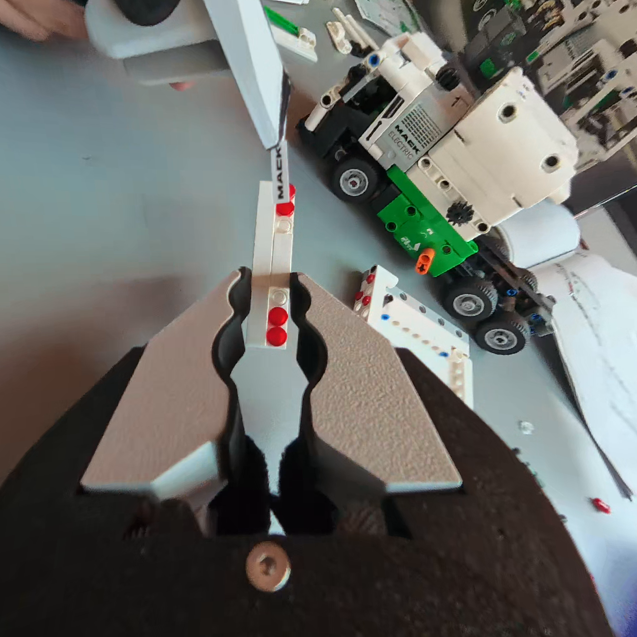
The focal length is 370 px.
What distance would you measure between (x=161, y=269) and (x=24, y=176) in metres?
0.06

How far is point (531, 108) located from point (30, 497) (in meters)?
0.24

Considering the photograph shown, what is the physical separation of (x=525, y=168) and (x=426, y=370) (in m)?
0.15

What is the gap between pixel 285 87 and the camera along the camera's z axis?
0.423 feet

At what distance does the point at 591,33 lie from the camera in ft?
1.30

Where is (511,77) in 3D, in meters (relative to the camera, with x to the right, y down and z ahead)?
(0.096, -0.124, 0.200)

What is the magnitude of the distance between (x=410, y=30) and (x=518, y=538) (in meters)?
0.54

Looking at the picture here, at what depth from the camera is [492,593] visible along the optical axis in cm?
5.1

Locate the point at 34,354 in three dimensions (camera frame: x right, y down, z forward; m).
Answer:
(-0.098, 0.012, 0.114)

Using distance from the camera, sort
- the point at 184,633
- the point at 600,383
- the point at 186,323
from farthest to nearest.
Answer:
1. the point at 600,383
2. the point at 186,323
3. the point at 184,633

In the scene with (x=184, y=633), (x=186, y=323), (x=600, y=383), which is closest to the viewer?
(x=184, y=633)

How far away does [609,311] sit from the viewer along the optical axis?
1.260 feet

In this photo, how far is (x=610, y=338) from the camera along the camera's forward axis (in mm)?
372

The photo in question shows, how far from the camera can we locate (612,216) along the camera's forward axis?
128.9cm

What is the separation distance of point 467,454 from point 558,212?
420 mm

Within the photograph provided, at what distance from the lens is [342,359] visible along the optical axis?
3.63 inches

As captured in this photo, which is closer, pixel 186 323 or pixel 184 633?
pixel 184 633

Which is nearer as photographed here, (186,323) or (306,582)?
(306,582)

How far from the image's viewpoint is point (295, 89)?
0.27 meters

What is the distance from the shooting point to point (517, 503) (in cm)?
6.6

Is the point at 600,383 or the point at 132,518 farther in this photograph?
the point at 600,383

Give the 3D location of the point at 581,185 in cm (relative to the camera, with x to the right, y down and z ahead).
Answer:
(27.5, -14.4, 43.0)

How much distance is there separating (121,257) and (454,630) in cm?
15.3
